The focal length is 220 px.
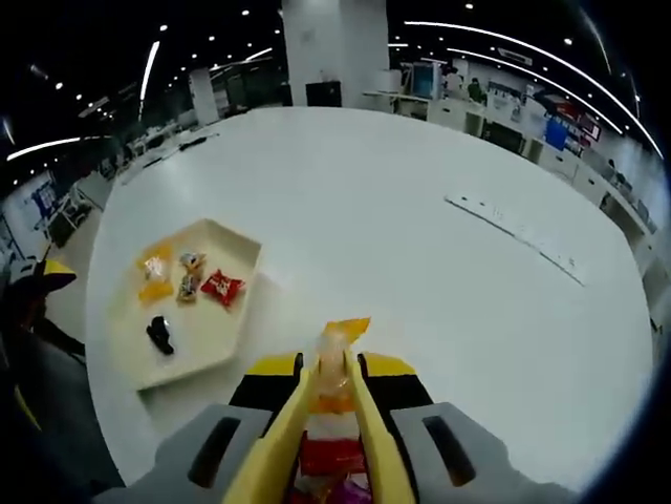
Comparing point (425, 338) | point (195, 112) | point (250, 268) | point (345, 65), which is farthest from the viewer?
point (195, 112)

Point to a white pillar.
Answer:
(333, 54)

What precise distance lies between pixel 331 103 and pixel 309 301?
266.2 centimetres

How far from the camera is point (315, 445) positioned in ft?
0.354

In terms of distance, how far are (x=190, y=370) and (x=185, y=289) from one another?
4.14 inches

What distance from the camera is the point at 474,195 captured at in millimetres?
323

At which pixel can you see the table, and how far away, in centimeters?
(440,273), 21.6 centimeters

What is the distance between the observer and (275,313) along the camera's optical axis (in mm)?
197

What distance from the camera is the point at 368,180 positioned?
0.364 m

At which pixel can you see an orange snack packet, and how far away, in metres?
(337, 361), 0.118 metres

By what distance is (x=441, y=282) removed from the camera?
0.680ft

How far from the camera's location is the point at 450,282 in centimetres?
20.6

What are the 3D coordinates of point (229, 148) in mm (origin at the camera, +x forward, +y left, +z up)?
(609, 335, 353)

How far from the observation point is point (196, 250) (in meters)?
0.254

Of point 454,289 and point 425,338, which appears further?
point 454,289

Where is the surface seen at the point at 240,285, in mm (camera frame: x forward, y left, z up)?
(205, 89, -28)

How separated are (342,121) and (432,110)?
1.578 meters

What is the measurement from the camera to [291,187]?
0.360 m

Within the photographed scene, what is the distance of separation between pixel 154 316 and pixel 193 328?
6.7 cm

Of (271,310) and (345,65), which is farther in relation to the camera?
(345,65)
